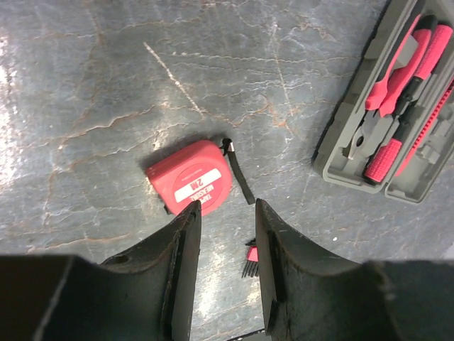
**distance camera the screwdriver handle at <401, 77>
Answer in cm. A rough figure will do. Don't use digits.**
twenty-eight centimetres

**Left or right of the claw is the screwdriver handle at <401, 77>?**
right

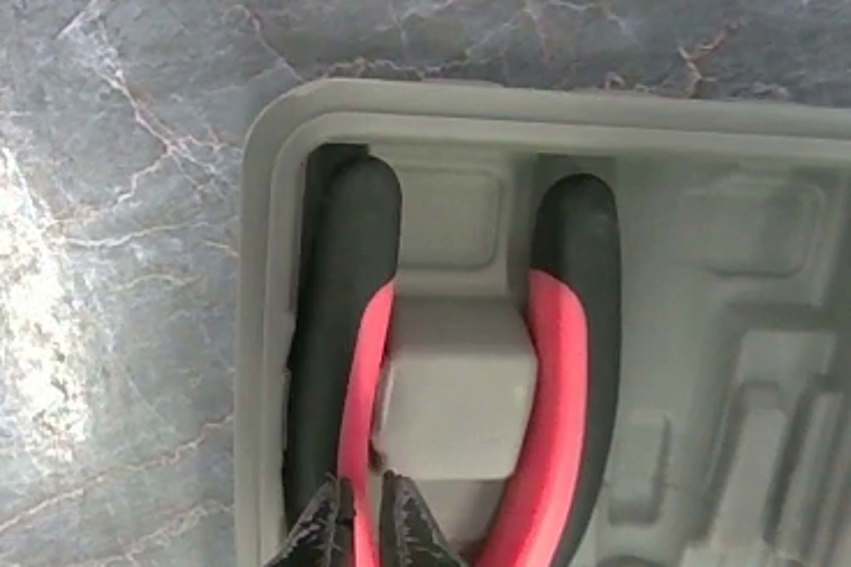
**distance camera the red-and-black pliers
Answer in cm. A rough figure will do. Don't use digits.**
fourteen centimetres

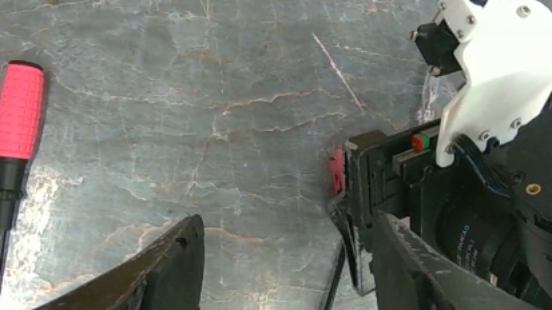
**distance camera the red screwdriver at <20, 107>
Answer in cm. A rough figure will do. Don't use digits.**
twenty-nine centimetres

